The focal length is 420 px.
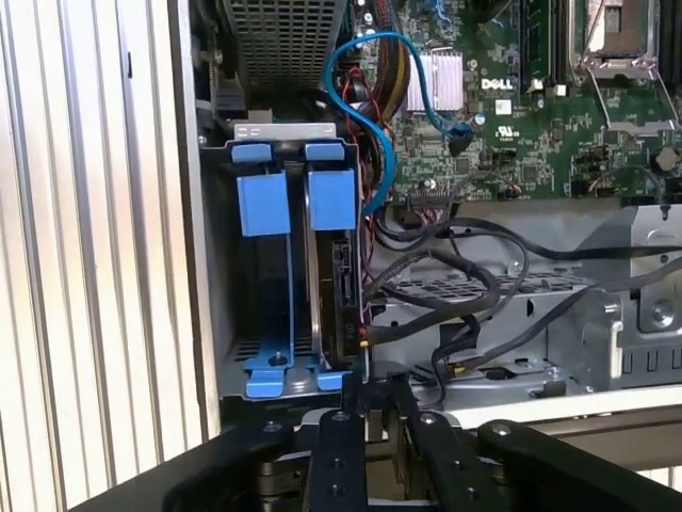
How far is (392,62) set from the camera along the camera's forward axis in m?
0.25

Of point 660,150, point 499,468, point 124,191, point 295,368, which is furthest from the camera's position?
point 660,150

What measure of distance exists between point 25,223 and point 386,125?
275 mm

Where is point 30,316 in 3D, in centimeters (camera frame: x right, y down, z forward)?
(-23.7, 4.2, 31.8)

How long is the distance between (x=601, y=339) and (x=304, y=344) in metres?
0.16

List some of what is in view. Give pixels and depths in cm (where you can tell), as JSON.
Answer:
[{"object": "loose black cables", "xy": [469, 267]}, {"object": "perforated metal cage", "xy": [282, 38], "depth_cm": 21.0}, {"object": "blue wire", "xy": [369, 117]}, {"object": "disk", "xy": [342, 286], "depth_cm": 19.6}]

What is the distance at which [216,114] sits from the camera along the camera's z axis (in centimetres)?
19.4

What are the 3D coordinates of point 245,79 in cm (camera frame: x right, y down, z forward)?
(-5.6, -10.8, 25.0)

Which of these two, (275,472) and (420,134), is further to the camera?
(420,134)

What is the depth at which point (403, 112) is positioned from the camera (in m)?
0.32

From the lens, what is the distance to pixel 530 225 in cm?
35.9

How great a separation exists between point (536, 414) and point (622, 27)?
328 millimetres

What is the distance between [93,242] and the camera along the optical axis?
321 mm

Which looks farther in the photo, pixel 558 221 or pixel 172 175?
pixel 558 221

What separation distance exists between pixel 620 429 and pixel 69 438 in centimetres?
37.7

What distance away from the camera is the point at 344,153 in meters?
0.19

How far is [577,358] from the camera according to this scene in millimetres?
239

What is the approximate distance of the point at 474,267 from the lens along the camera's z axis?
342 millimetres
